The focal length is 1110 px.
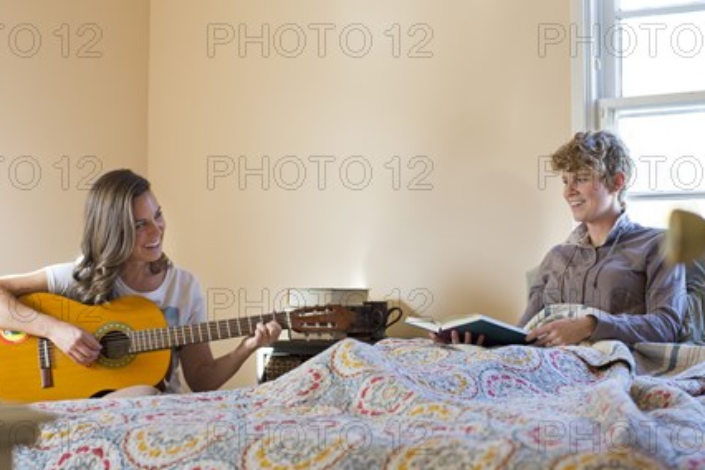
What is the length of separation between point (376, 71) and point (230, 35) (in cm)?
73

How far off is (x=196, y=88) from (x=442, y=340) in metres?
2.13

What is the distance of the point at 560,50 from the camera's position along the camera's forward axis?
3.72 m

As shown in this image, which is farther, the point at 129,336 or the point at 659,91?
the point at 659,91

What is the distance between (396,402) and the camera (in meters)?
1.68

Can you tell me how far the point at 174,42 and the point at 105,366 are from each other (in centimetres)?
208

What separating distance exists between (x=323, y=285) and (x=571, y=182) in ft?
4.23

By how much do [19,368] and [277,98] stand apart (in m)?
1.77

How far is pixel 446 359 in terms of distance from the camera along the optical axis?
6.62 ft

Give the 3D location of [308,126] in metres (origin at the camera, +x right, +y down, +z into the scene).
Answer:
(-0.17, -0.42, 4.31)

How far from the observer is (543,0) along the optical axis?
149 inches

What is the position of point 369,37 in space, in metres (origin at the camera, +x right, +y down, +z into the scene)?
(0.07, -0.75, 4.18)

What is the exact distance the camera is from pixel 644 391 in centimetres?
177

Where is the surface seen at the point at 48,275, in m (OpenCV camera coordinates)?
(-0.85, 0.11, 3.10)

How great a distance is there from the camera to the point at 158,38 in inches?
185

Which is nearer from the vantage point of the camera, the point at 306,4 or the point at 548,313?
the point at 548,313

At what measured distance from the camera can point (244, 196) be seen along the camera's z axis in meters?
4.46

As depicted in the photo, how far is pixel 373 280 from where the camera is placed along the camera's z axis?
162 inches

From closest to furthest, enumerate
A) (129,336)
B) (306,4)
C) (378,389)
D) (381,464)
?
(381,464)
(378,389)
(129,336)
(306,4)

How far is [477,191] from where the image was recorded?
3.88m

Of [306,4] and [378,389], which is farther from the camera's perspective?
[306,4]

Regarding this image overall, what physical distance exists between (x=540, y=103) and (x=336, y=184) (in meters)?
0.88

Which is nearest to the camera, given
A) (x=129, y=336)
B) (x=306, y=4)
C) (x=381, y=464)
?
(x=381, y=464)
